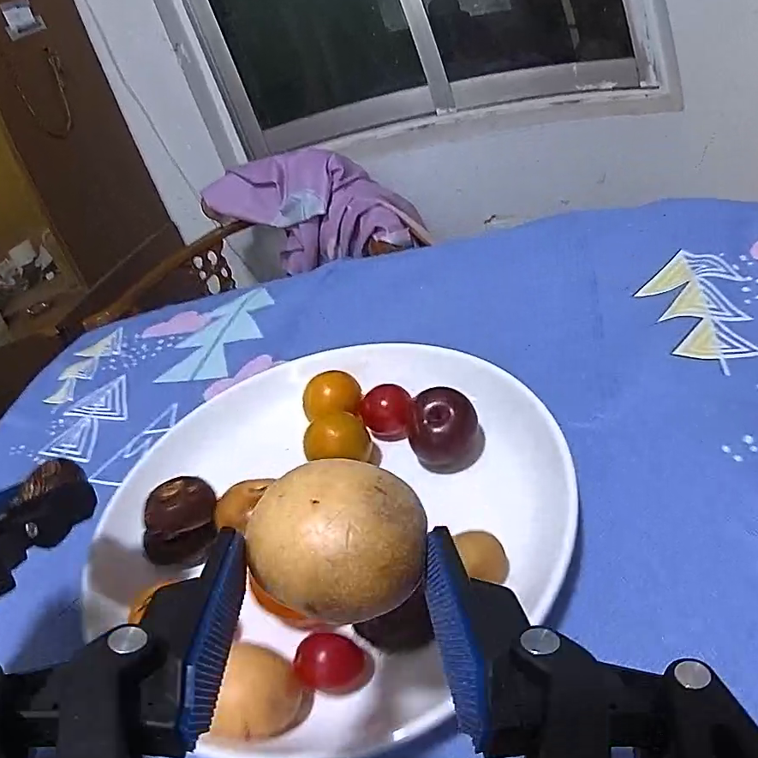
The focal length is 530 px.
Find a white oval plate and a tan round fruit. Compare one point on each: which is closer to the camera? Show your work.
White oval plate: pixel (516, 494), depth ~ 23.9 cm
Tan round fruit: pixel (335, 536), depth ~ 11.1 cm
Comparison: 11.1 < 23.9
Answer: tan round fruit
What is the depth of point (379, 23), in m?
1.068
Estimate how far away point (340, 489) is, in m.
0.119
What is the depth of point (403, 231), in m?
0.800
